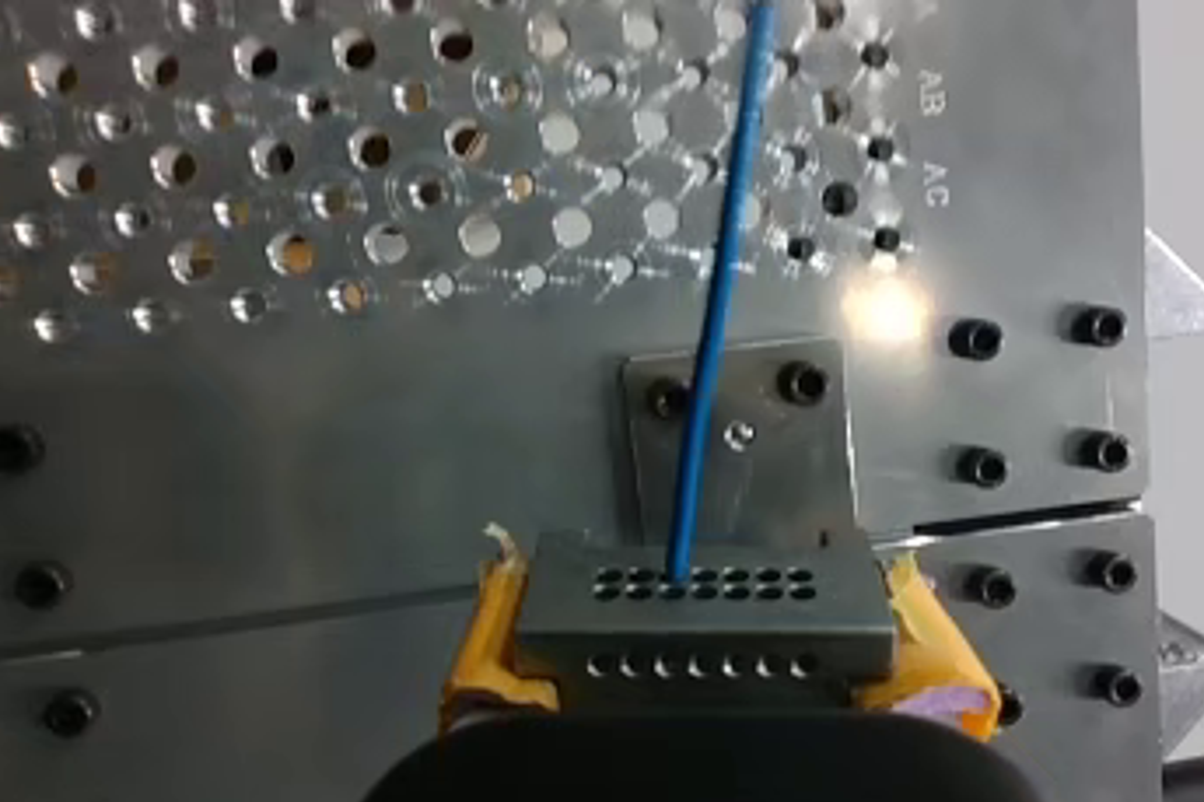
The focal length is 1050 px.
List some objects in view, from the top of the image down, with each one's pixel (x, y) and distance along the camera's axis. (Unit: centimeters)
- black bolt: [1104, 327]; 24.8 cm
- black bolt: [971, 337]; 24.1 cm
- black bolt: [803, 383]; 23.7 cm
- black bolt: [666, 397]; 23.5 cm
- black bolt: [1100, 450]; 24.8 cm
- black bolt: [985, 467]; 25.0 cm
- black bolt: [1111, 572]; 25.8 cm
- black bolt: [988, 586]; 25.4 cm
- black bolt: [40, 586]; 22.7 cm
- black bolt: [1114, 684]; 25.9 cm
- black bolt: [71, 712]; 23.3 cm
- black bolt: [1009, 712]; 25.9 cm

